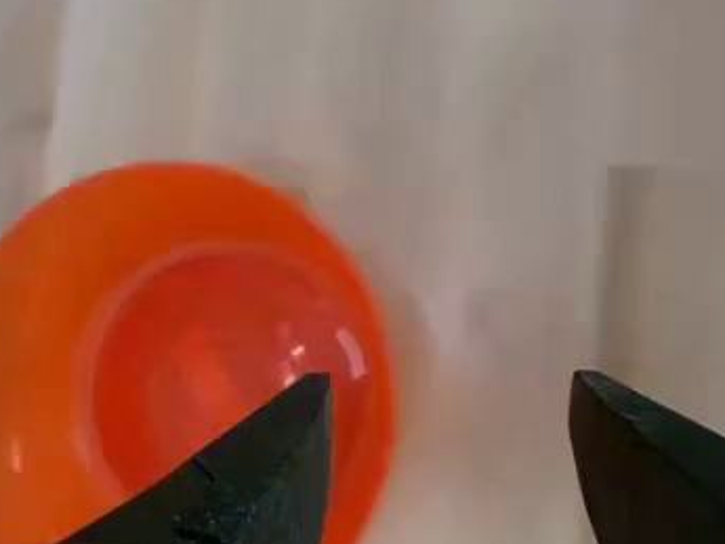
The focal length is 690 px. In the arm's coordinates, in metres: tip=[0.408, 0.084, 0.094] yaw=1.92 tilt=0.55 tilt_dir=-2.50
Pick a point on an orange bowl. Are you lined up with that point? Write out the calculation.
Orange bowl: pixel (154, 372)
Where the gripper would land: (492, 410)
Gap right in the image ≈ -0.103 m
Gap up in the image ≈ 0.011 m
Image right, in the arm's axes = (cos(yaw), sin(yaw)) = (cos(1.92), sin(1.92)) = (-0.342, 0.940)
Image up, in the arm's axes = (-sin(yaw), cos(yaw)) = (-0.940, -0.342)
Move = gap right * image right + gap up * image up = -0.103 * (-0.342, 0.940) + 0.011 * (-0.940, -0.342) = (0.025, -0.101) m
Target = tip + move = (0.408, 0.084) + (0.025, -0.101) = (0.433, -0.017) m
Distance to move = sqrt(0.025^2 + (-0.101)^2) = 0.104 m
Lined up (within 0.02 m)? 0.104 >= 0.02, so no
